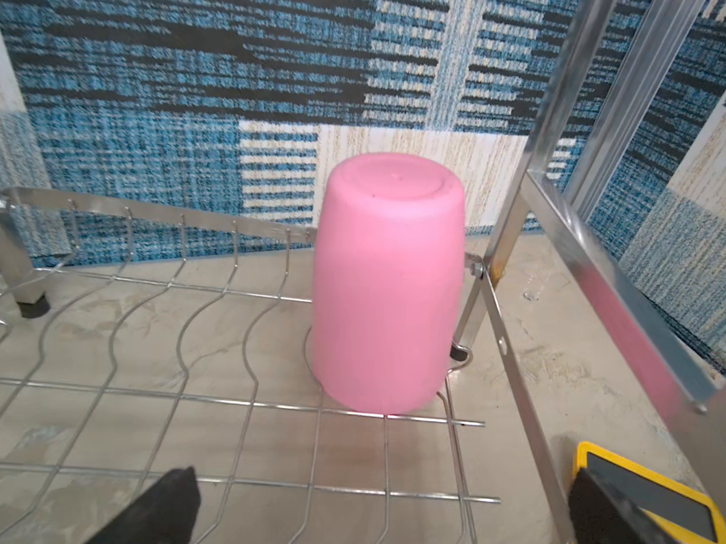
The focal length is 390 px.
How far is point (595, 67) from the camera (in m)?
0.429
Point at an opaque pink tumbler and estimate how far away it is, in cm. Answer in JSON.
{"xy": [391, 230], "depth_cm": 14.7}
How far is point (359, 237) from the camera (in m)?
0.151
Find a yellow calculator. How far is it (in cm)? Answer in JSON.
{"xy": [681, 508], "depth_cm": 23.1}
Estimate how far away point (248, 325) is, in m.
0.299
